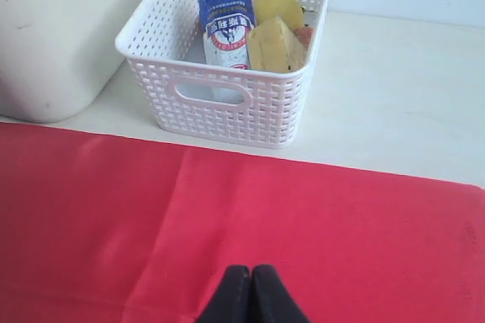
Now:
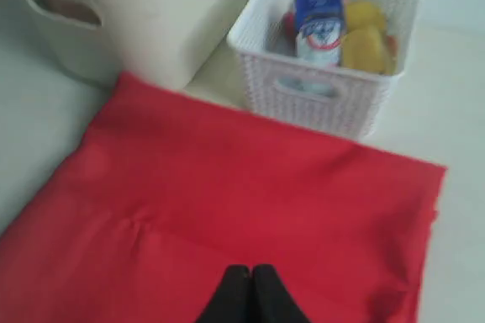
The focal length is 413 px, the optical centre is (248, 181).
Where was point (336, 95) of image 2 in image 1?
[242, 99]
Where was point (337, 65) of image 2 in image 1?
[245, 65]
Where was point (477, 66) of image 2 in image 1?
[406, 54]
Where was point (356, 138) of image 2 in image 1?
[276, 145]
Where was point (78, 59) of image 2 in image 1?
out of view
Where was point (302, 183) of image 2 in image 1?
[217, 201]
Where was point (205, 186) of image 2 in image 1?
[105, 216]
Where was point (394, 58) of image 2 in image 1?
[306, 52]
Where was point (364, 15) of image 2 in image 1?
[277, 9]
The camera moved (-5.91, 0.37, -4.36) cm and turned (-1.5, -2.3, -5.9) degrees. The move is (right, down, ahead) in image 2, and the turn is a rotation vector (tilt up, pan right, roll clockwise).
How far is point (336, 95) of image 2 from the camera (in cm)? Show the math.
Match in image 1: (242, 99)
Lens distortion: small
With the camera's turn undone = (242, 99) rotated by (1.5, 2.3, 5.9) degrees = (268, 88)
Shift in x = 268 − 336 = -68 px
Pixels from centre = 268 − 248 = 20 px
Depth = (focal length × move right − pixels from centre × move ahead) / shift = (413 × (-5.91) − 20 × (-4.36)) / (-68) = (-2440.83 − (-87.2)) / (-68) = -2353.63 / (-68) = 34.6 cm
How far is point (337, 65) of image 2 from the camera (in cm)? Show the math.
Match in image 1: (245, 65)
Lens distortion: small
With the camera's turn undone = (245, 65) rotated by (1.5, 2.3, 5.9) degrees = (274, 54)
Shift in x = 274 − 337 = -63 px
Pixels from centre = 274 − 248 = 26 px
Depth = (focal length × move right − pixels from centre × move ahead) / shift = (413 × (-5.91) − 26 × (-4.36)) / (-63) = (-2440.83 − (-113.36)) / (-63) = -2327.47 / (-63) = 36.9 cm
